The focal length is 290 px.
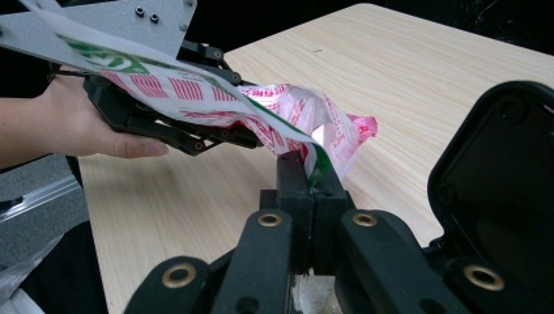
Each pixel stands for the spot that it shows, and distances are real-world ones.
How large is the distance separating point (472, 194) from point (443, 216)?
0.021 metres

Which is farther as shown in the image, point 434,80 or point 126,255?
point 434,80

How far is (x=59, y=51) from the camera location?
125 mm

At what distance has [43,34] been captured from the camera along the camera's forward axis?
0.121 meters

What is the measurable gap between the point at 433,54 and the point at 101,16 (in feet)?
1.446

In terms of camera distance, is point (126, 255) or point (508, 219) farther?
point (126, 255)

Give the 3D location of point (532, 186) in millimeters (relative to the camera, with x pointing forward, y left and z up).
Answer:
(97, -88, -10)

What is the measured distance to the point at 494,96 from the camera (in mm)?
106

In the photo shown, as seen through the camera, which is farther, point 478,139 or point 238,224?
point 238,224

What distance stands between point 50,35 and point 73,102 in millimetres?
94

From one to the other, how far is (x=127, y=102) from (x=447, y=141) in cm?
30.1

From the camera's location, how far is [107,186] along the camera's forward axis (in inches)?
11.99

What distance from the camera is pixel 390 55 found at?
1.432 ft

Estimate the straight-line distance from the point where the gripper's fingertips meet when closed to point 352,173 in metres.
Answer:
0.183

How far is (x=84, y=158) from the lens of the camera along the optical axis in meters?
0.341

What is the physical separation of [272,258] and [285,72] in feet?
1.320

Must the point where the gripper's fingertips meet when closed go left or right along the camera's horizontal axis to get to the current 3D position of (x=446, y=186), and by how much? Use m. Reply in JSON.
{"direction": "right", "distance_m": 0.072}

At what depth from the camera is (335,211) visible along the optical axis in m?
0.079

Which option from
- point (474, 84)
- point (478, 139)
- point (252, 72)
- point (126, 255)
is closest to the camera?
point (478, 139)

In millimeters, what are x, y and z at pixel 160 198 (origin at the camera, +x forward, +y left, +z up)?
(286, 118, -42)

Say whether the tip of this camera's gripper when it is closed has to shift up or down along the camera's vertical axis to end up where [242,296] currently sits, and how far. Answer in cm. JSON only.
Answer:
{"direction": "down", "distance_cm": 1.7}

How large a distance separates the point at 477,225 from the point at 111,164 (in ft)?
1.142

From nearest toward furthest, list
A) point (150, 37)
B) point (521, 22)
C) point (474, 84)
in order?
point (150, 37), point (474, 84), point (521, 22)

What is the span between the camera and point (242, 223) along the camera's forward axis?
256 mm

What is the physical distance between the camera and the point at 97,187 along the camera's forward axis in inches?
12.03

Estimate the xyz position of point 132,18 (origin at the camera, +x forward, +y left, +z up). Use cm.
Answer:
(14.6, 7.5, 7.1)

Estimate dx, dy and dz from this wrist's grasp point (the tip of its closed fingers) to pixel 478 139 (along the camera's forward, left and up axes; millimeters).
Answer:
(4, -74, 14)
